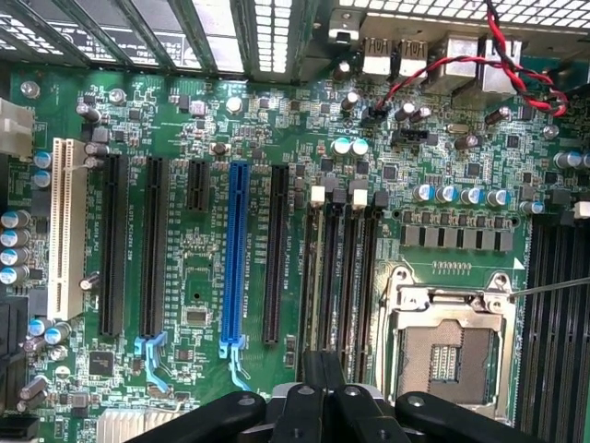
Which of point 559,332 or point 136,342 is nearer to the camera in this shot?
point 136,342

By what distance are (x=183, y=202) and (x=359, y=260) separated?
9.7 cm

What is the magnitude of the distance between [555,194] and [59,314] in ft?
0.856

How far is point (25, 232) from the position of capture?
181 millimetres

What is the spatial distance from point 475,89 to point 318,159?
0.081 m

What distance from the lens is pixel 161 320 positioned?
188 millimetres

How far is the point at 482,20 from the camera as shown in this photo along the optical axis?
15.3 cm

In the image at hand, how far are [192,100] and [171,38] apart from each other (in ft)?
0.125

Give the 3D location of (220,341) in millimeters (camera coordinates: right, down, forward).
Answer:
(-37, 58, 182)

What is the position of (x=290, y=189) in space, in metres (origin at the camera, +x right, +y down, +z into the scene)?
(-0.002, -0.019, 0.190)

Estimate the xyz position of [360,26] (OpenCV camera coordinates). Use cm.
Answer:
(3.0, -9.0, 16.2)

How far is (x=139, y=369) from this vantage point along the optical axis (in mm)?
189

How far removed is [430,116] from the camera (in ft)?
0.633

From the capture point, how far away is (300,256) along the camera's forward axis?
192 millimetres

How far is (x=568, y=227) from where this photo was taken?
19.6cm

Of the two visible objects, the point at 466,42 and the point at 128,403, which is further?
the point at 128,403

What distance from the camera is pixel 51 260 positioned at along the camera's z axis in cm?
17.0

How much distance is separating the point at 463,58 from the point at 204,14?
0.323 ft

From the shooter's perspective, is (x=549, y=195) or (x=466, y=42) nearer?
(x=466, y=42)

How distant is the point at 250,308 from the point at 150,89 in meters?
0.124

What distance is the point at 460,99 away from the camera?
0.187m
